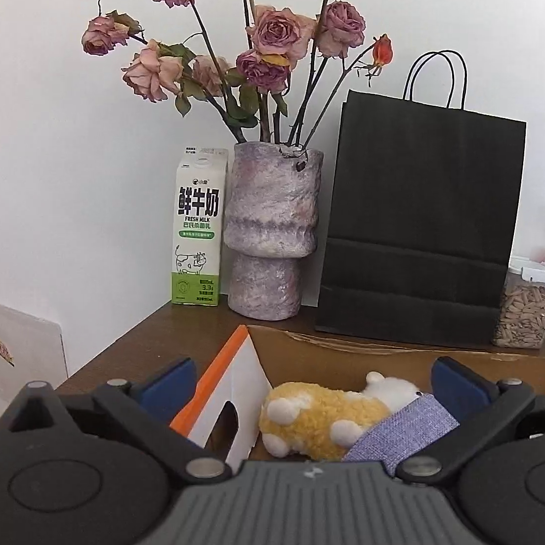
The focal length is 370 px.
Question: Moving sideways at a steady speed, the black paper bag at (x=426, y=180) would exit the picture quickest by heading which way, right or left?
Answer: right

Question: The purple cloth at (x=420, y=423) gets reached by a sideways scan starting at the image centre if the scan goes which way, right or left?
Answer: right

